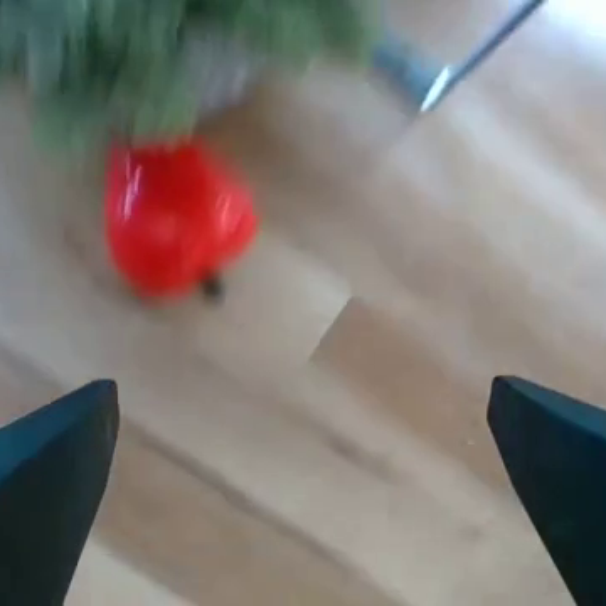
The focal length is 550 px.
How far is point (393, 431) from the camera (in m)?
0.22
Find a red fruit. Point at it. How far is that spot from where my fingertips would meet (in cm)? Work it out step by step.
Where the fingertips would meet: at (316, 395), depth ≈ 10.9 cm
Red fruit: at (179, 216), depth ≈ 19.1 cm
Ahead = object depth − fingertip depth = 19.1 − 10.9 = 8.2 cm
Right of the fingertips ≈ -4.0 cm
Down from the fingertips ≈ -4.9 cm
Straight-line distance = √(ahead² + right² + down²) = √(8.2² + (-4.0)² + (-4.9)²) = 10.4 cm
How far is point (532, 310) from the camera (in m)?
0.23
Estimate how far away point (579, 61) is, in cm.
24.9
